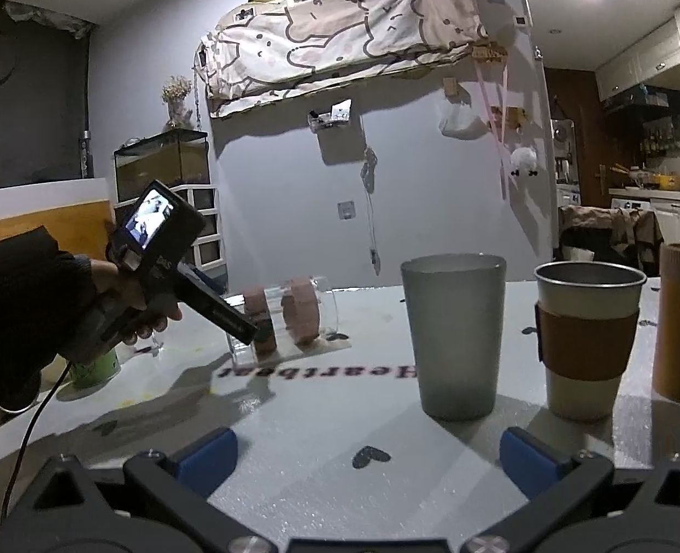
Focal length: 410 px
Compared with the spot at <25, 395>, the spot at <351, 42> is farther from the lens by 0.78 m.
In this image, the depth of the spot at <108, 211> is roughly 1.50 m.
Comparing the spot at <513, 285> with the spot at <250, 26>, the object at greater depth is the spot at <250, 26>.
Between the spot at <587, 91> and the spot at <359, 170>, the lens is nearest to the spot at <359, 170>.
